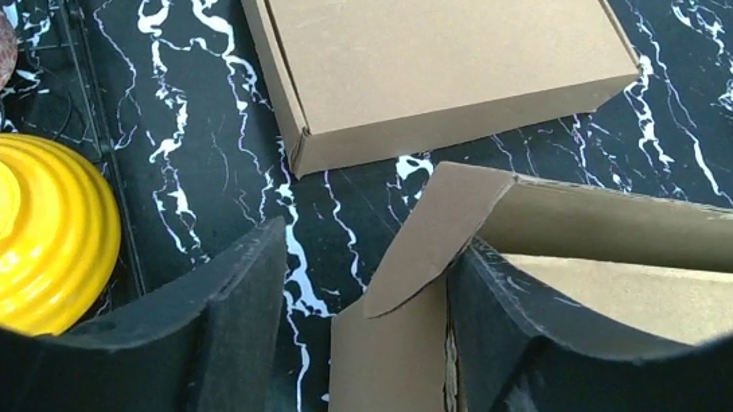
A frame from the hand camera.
1. Seen from the wrist camera, is moving the yellow bowl near (30, 212) toward the box near (418, 24) a move to the right or to the left?
right
2. To bring the box near (418, 24) over to the yellow bowl near (30, 212), does the robot need to move it down or up in the image?
down
3. Is it true that advancing the gripper 1 inch would make its fingertips overshoot the yellow bowl near (30, 212)? Reply YES or NO.
NO
